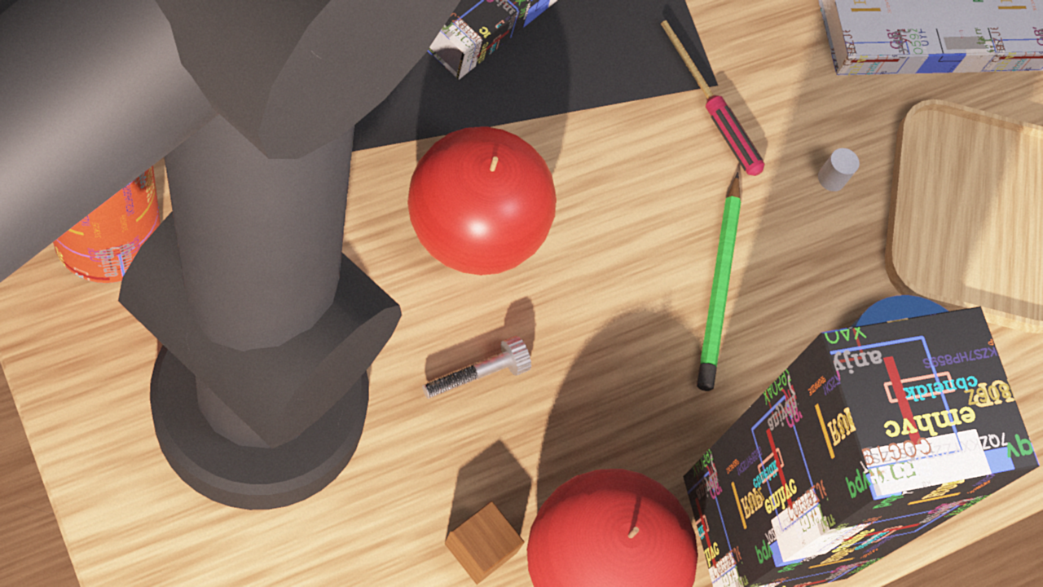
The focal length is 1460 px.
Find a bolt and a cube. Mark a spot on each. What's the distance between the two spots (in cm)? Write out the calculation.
Bolt: pixel (507, 359), depth: about 74.1 cm
Cube: pixel (484, 542), depth: about 68.9 cm
Difference in the image plane: about 8.5 cm
Depth difference = 74.1 - 68.9 = 5.2 cm
Straight-line distance = sqrt(difference in the image plane^2 + depth difference^2) = sqrt(8.5^2 + 5.2^2) = 10.0 cm
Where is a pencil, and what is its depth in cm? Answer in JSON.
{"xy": [719, 289], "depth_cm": 78.2}
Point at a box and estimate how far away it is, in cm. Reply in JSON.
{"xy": [859, 452], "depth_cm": 54.8}
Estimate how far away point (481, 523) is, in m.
0.69
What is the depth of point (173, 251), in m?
0.57
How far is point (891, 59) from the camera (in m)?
0.85
